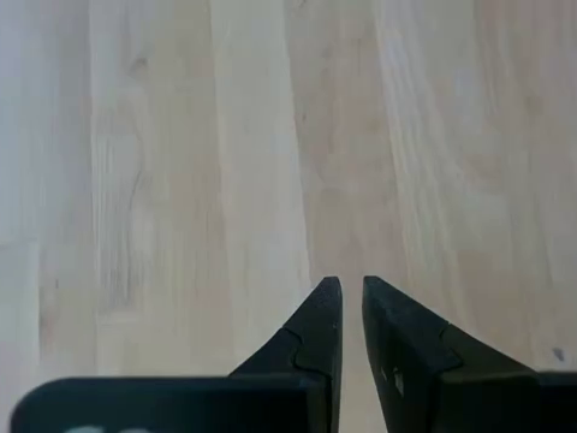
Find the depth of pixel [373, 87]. 191 millimeters
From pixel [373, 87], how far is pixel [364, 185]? 50 millimeters
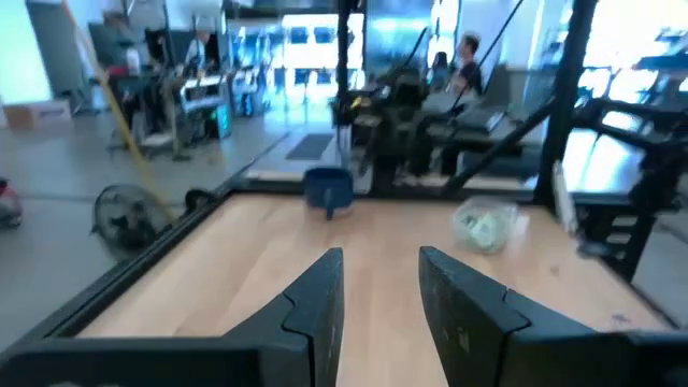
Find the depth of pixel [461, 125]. 1221 millimeters
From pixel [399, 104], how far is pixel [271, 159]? 3234 millimeters
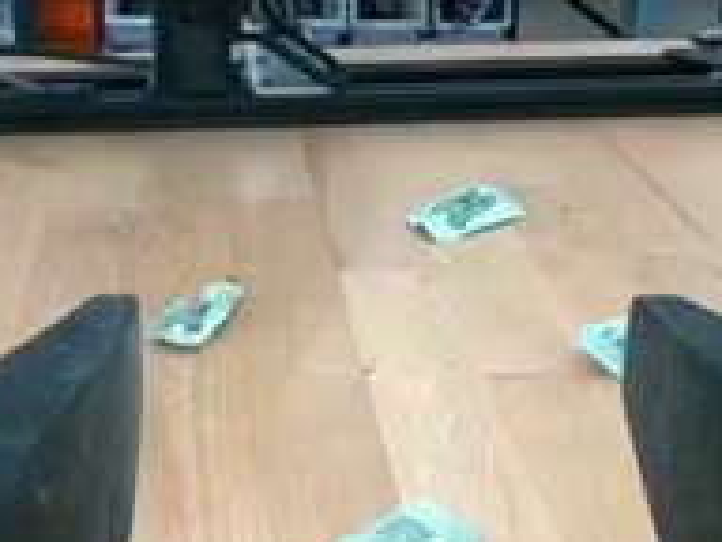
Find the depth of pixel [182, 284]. 552 millimeters
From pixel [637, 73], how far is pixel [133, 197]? 362 millimeters
